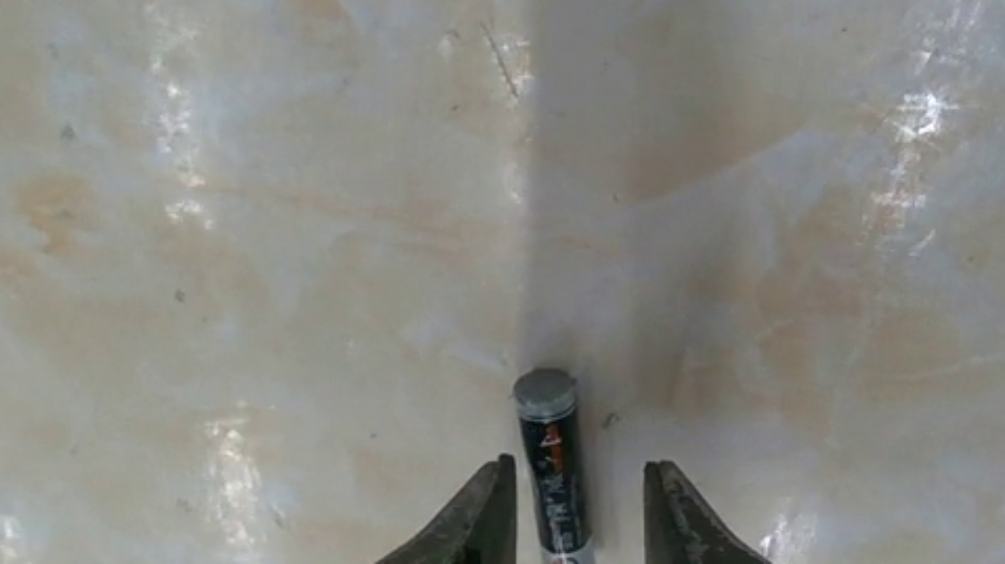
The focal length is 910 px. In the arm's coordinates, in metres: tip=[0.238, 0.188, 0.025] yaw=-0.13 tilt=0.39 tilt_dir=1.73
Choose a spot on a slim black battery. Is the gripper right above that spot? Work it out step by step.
Slim black battery: at (544, 386)
Spot straight below the gripper: (583, 456)
Gap right in the image ≈ -0.007 m
Gap up in the image ≈ 0.012 m
Image right, in the arm's axes = (cos(yaw), sin(yaw)) = (cos(-0.13), sin(-0.13)) = (0.992, -0.130)
Image up, in the arm's axes = (-sin(yaw), cos(yaw)) = (0.130, 0.992)
Move = gap right × image right + gap up × image up = -0.007 × (0.992, -0.130) + 0.012 × (0.130, 0.992) = (-0.005, 0.013) m
Goal = tip + move = (0.238, 0.188) + (-0.005, 0.013) = (0.233, 0.201) m
Distance to move = √((-0.005)² + 0.013²) = 0.014 m
Lined up (within 0.02 m)? 0.014 < 0.02, so yes
